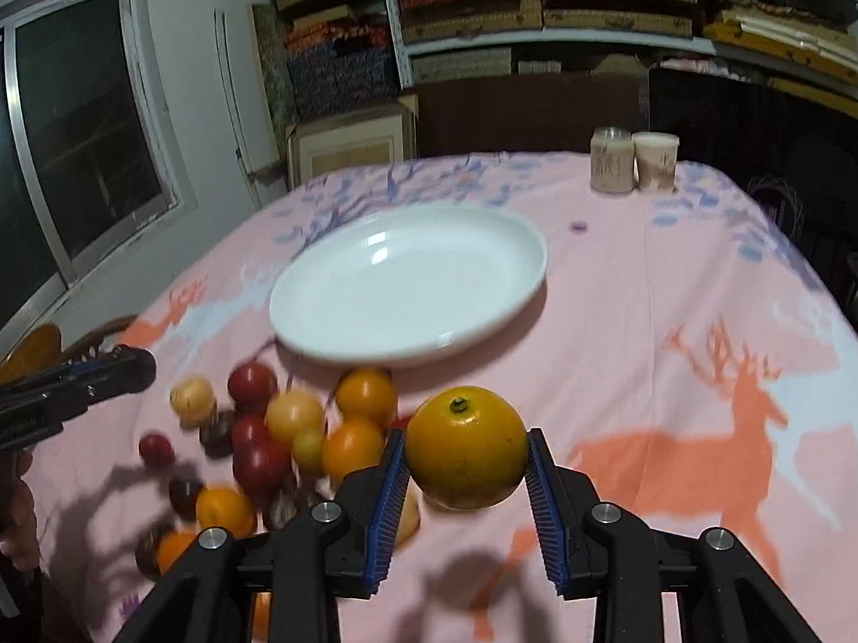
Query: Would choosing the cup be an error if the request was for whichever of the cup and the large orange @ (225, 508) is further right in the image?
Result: no
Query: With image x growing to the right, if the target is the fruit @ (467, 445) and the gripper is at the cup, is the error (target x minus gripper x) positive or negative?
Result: negative
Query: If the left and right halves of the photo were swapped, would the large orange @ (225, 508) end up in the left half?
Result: no
